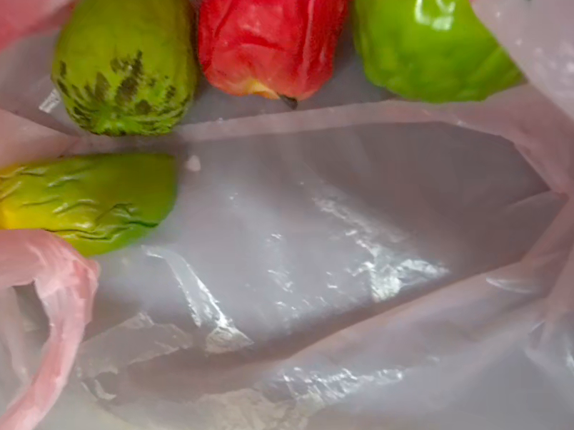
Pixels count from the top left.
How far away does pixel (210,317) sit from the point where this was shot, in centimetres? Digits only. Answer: 25.3
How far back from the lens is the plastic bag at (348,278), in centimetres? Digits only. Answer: 25.4
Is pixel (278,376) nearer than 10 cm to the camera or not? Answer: no
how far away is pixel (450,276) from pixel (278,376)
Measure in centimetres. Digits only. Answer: 9.0
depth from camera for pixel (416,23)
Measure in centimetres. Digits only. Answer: 19.5
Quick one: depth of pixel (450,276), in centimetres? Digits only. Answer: 25.4
